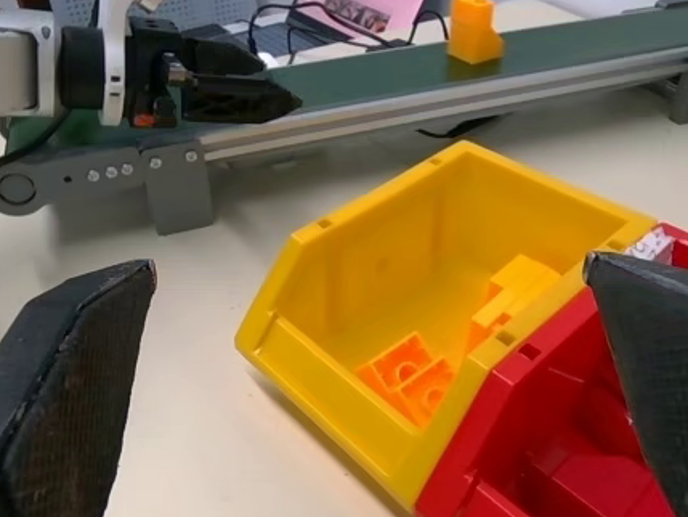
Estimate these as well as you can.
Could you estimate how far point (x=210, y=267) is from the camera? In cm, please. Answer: ~40.9 cm
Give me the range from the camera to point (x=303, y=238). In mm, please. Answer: ~304 mm
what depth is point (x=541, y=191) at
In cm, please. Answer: ~34.0 cm
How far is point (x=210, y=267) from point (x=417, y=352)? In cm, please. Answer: ~16.4 cm
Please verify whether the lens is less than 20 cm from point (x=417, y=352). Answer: no
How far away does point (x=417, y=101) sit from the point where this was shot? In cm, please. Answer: ~45.1 cm
